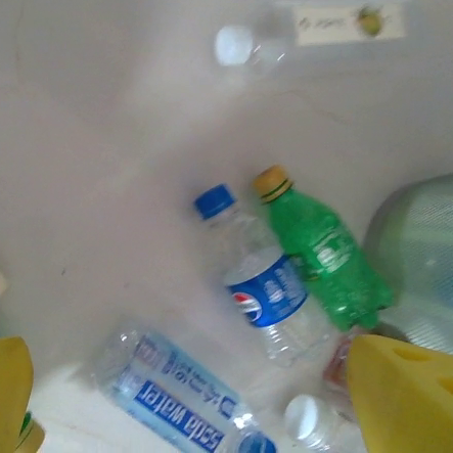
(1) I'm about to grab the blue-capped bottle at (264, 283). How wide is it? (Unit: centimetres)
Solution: 5.0 centimetres.
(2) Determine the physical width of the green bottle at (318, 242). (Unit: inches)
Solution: 2.0 inches.
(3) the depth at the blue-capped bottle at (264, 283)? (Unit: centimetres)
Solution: 30.6 centimetres.
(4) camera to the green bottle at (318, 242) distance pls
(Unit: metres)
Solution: 0.323 metres.
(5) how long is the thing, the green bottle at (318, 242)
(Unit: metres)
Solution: 0.168 metres.
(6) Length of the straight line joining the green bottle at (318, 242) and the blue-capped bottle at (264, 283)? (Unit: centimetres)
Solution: 5.9 centimetres.
